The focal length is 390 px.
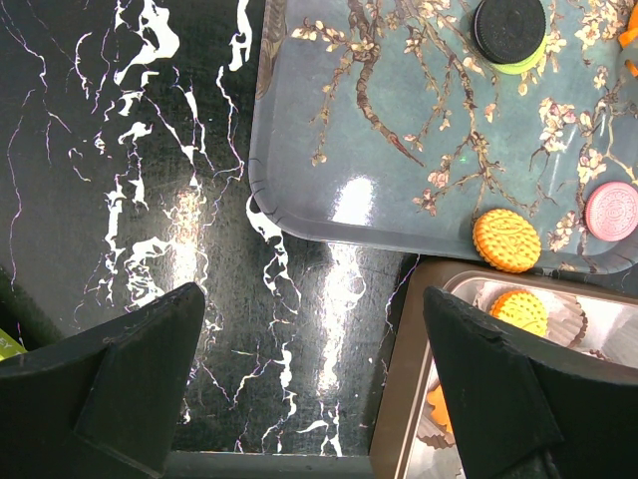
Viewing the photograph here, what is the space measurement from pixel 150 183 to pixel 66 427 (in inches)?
8.47

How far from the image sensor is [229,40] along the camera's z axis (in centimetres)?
25.0

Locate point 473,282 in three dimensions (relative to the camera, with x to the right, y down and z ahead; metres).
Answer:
(0.103, 0.027, 0.262)

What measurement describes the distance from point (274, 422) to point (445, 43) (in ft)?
0.97

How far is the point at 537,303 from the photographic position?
287 mm

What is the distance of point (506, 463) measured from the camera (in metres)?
0.09

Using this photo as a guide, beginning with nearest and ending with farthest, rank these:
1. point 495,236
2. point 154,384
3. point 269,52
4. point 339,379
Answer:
point 154,384
point 269,52
point 495,236
point 339,379

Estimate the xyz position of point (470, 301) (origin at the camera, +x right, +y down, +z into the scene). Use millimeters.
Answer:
(106, 41, 273)

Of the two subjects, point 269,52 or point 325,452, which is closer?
point 269,52

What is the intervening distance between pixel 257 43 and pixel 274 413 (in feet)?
0.86

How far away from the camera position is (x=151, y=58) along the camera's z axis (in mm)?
246

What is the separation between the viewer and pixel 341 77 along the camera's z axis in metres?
0.26

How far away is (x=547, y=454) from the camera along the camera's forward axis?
0.07 meters

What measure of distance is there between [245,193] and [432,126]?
0.14 meters

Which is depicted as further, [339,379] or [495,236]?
[339,379]

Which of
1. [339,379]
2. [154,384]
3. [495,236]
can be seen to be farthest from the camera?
[339,379]

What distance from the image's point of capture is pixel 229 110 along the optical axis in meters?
0.26

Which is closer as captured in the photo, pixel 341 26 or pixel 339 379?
pixel 341 26

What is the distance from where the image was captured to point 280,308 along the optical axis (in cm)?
28.0

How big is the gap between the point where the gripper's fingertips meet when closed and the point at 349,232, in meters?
0.12

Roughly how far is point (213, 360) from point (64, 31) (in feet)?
0.77

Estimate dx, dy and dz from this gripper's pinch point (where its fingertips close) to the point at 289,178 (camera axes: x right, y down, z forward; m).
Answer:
(-0.019, -0.063, 0.114)

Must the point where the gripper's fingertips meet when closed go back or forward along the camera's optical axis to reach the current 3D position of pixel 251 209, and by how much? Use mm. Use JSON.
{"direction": "forward", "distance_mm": 118}

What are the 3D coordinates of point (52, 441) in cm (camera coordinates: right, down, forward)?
(-4.4, 3.3, 6.3)

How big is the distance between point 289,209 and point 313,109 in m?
0.07

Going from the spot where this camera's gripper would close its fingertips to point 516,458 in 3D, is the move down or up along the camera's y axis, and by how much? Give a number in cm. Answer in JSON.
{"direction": "down", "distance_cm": 2.7}

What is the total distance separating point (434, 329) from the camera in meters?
0.14
